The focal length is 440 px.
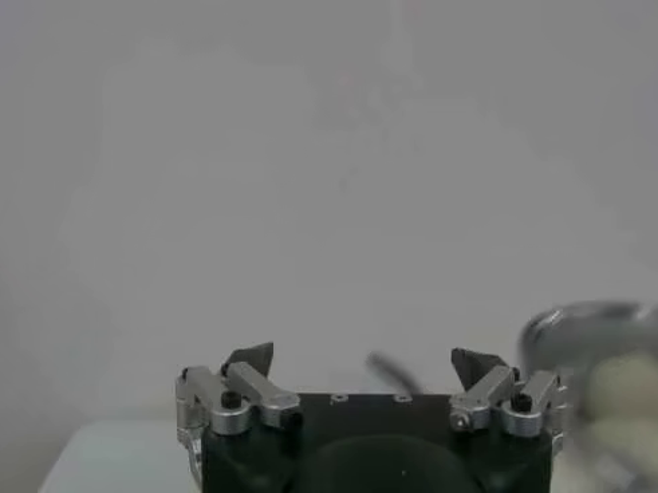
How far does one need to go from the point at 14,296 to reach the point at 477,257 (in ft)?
1.554

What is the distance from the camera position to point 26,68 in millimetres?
378

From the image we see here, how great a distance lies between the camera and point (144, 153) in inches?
16.01

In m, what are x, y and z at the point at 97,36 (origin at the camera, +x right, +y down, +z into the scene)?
(-0.196, -0.177, 0.374)

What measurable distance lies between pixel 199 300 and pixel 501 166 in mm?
335

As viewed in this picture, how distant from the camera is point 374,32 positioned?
38.8 cm

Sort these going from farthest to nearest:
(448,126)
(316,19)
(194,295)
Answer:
(194,295)
(448,126)
(316,19)

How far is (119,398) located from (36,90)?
1.054 ft

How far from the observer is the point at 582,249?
46.9 centimetres

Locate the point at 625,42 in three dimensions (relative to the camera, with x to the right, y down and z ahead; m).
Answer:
(0.278, -0.192, 0.404)

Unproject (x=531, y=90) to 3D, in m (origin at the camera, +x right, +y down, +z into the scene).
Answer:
(0.192, -0.148, 0.412)

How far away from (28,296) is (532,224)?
519mm

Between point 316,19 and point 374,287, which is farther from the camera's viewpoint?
point 374,287

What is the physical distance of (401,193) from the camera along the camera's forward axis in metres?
0.436

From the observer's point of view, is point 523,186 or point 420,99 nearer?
point 420,99

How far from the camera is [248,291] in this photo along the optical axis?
18.05 inches

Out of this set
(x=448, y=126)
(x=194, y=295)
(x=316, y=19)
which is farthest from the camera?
(x=194, y=295)

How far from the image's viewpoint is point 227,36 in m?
0.381

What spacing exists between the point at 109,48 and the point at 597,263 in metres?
0.526

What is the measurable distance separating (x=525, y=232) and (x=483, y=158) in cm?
9.5

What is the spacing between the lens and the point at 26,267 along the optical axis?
434 mm

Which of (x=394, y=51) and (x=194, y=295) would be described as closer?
(x=394, y=51)

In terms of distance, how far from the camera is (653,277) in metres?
0.486
